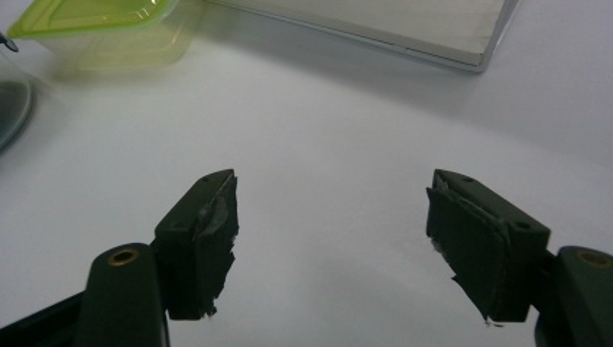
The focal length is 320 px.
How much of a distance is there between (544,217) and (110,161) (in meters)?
0.287

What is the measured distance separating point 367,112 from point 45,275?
0.239 meters

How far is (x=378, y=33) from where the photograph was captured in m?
0.234

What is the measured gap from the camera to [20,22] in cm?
27.1

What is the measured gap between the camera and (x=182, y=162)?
22.6cm

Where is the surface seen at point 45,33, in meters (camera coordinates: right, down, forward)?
(-0.215, -0.115, 0.258)

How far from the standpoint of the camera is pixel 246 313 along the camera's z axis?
0.554ft

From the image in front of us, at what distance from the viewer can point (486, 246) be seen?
0.073m

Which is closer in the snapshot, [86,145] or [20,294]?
[20,294]

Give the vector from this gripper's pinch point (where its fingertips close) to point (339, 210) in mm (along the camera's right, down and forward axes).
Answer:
(11, 16, 74)

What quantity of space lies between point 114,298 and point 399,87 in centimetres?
21.0

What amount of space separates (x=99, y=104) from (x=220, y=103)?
0.388 ft

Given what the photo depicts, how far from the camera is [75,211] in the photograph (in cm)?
22.3

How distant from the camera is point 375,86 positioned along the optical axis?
0.740 feet

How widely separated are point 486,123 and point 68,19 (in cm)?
33.4

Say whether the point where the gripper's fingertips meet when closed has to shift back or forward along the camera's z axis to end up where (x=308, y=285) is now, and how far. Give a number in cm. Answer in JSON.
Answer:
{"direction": "forward", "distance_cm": 5.7}

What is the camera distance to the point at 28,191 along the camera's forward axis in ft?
0.792

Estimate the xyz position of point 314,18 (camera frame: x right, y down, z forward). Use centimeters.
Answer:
(0.7, -12.7, 25.7)

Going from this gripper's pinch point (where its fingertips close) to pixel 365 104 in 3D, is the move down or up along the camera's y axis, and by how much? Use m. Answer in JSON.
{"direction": "up", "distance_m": 0.054}

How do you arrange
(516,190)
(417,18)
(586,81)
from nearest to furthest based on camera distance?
1. (516,190)
2. (586,81)
3. (417,18)

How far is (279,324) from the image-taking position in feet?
0.535

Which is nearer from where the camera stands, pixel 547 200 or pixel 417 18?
pixel 547 200

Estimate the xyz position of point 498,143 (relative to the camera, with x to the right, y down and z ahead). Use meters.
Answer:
(0.115, -0.018, 0.187)

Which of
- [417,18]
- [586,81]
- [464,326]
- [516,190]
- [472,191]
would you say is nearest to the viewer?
[472,191]

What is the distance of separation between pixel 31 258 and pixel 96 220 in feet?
0.159

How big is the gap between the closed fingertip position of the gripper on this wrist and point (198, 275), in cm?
5.7

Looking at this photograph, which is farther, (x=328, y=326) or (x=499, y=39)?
(x=499, y=39)
